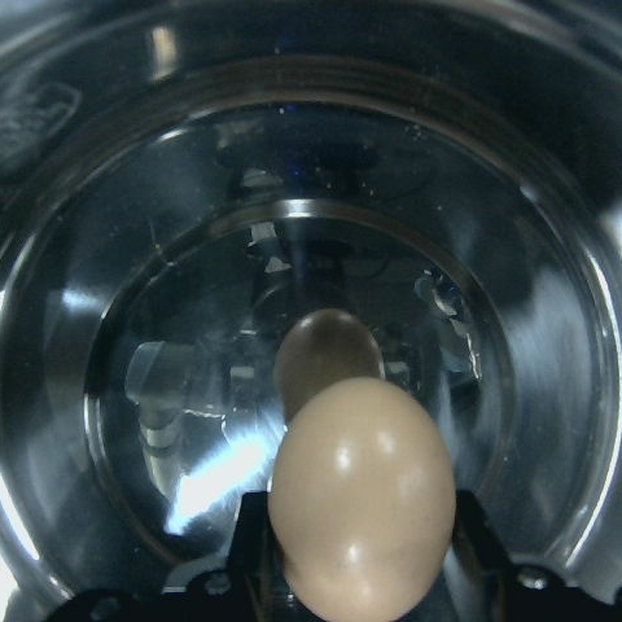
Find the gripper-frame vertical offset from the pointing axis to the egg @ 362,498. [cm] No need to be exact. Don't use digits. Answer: up two centimetres
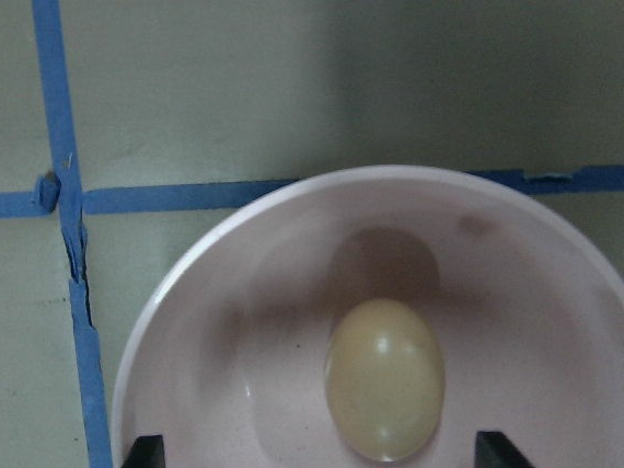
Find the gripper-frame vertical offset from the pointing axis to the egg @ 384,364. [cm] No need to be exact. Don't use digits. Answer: up two centimetres
